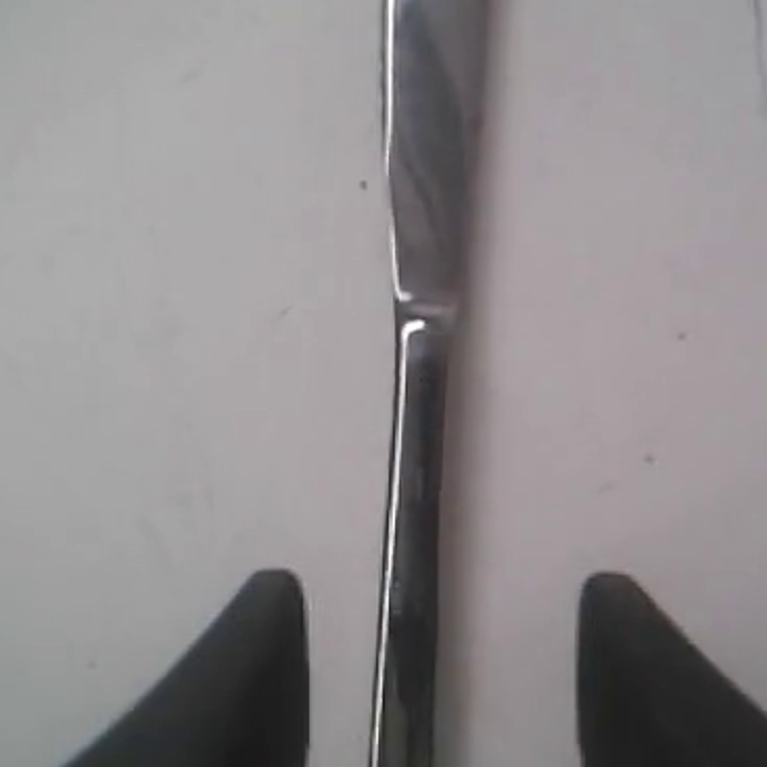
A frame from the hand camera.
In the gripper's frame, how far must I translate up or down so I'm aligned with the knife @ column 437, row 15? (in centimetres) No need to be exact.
Up by 8 cm.

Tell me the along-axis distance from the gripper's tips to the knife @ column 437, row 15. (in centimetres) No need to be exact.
10 cm.

